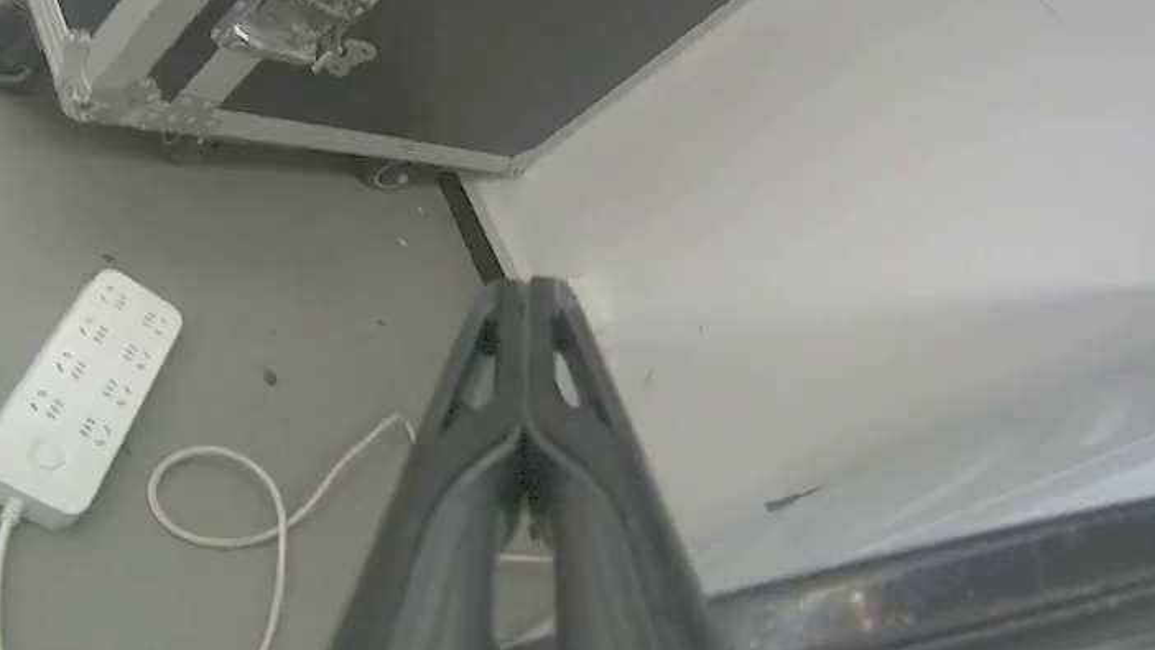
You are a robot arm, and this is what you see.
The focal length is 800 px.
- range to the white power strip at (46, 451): 25 inches
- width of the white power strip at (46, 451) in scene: 4 inches
